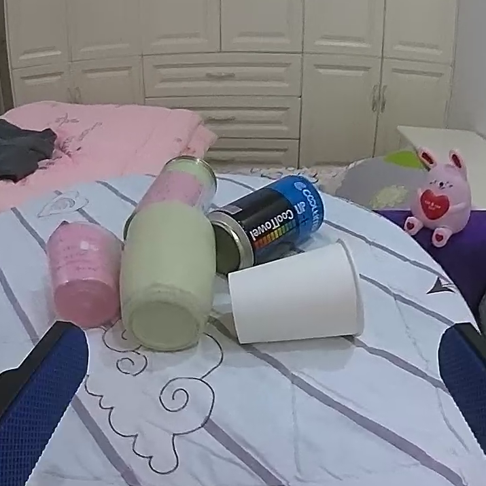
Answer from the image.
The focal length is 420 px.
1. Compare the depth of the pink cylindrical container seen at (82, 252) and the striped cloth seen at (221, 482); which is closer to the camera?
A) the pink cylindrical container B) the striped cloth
B) the striped cloth
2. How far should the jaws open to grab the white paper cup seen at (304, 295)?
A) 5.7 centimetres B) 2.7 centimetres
A) 5.7 centimetres
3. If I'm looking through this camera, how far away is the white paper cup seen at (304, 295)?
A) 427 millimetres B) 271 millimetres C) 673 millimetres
B) 271 millimetres
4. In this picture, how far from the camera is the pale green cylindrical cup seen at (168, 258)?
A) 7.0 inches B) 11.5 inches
B) 11.5 inches
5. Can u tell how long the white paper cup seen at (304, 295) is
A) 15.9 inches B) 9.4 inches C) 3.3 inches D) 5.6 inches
C) 3.3 inches
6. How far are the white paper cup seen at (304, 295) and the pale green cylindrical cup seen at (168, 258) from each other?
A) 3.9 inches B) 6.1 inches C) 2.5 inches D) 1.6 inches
A) 3.9 inches
